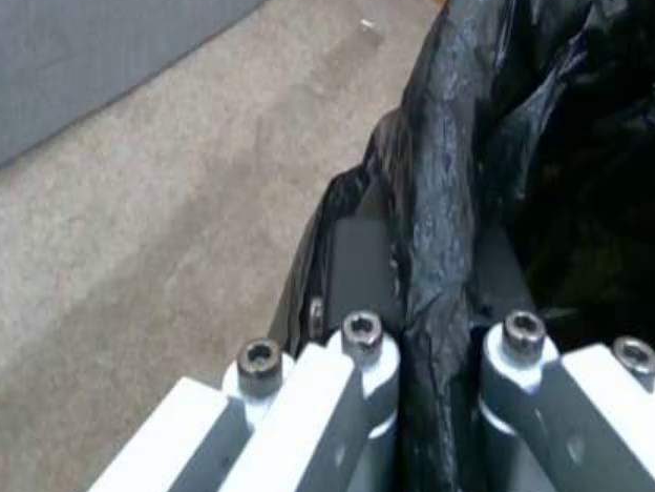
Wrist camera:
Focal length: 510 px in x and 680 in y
From the viewpoint of this photo, the point at <47, 456> is 41.4 cm away.
Seen from the camera, the point at <35, 179> lies at a depth of 53.3 cm.
Of the point at <134, 168> and the point at <459, 45>, the lower depth value goes to the point at <459, 45>.
The range from the camera to the point at <74, 254> is 50.5 cm.
Ranking the point at <429, 299> and the point at <149, 308> by depth, the farther comes out as the point at <149, 308>.
Taking depth into account, the point at <47, 456> and the point at <149, 308> are 12.4 cm apart.
